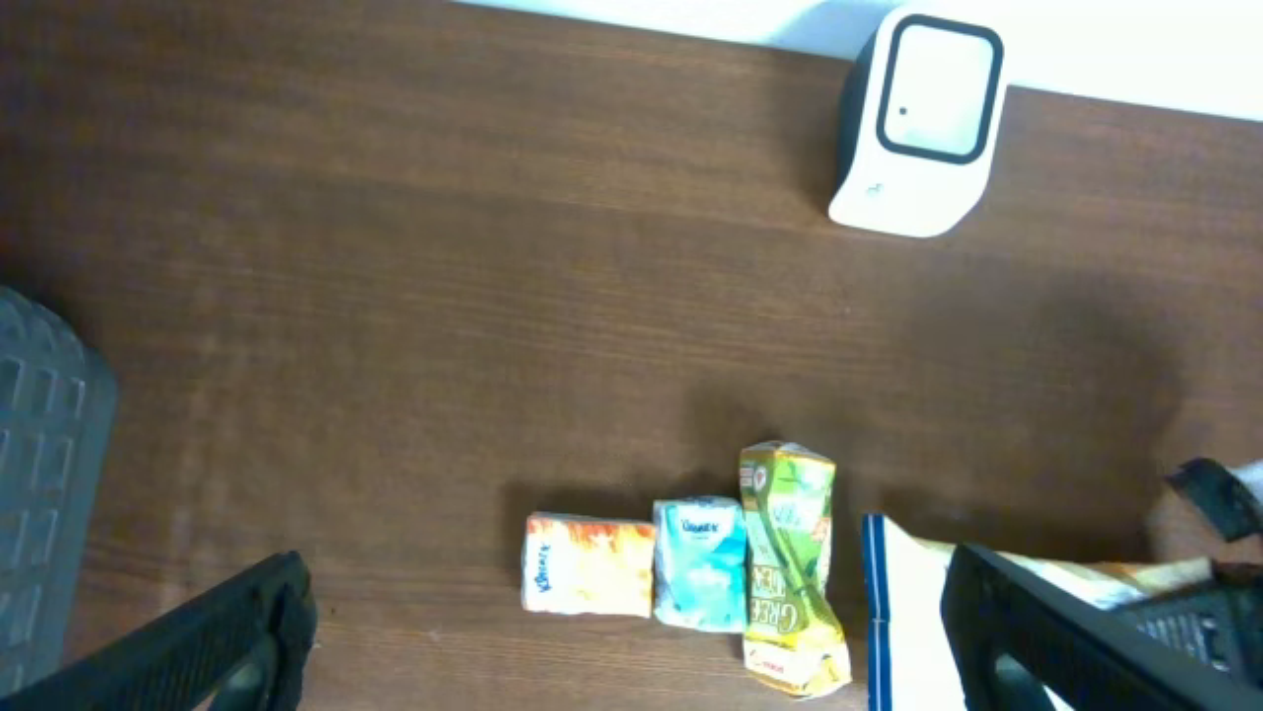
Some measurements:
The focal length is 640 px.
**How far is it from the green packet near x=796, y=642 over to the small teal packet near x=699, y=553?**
Approximately 6.9 centimetres.

